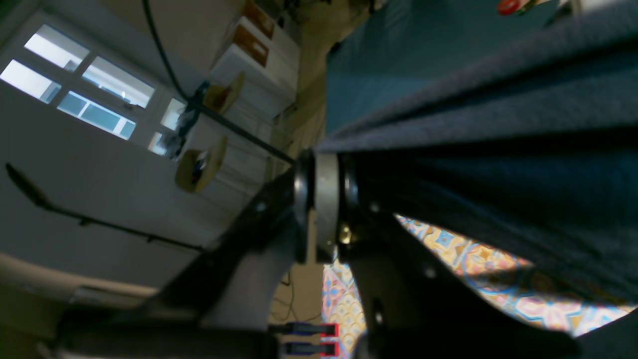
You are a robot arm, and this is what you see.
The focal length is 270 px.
camera depth of pixel (11, 193) - 169 centimeters
pixel (101, 269) range from camera - 182 centimeters
which nearer pixel (423, 59) vs pixel (189, 212) - pixel (423, 59)
range to pixel (140, 70) - 264 centimeters
